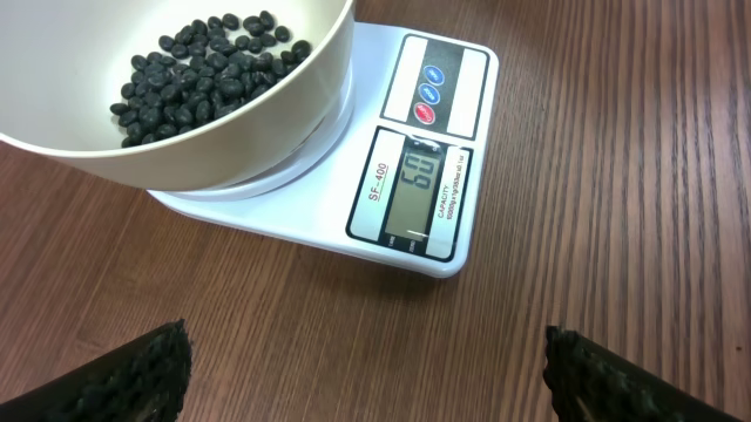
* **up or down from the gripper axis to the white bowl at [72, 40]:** up
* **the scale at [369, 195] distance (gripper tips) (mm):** 113
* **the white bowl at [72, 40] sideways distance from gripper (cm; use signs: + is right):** -15.8
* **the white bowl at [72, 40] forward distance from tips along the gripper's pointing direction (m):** 0.144
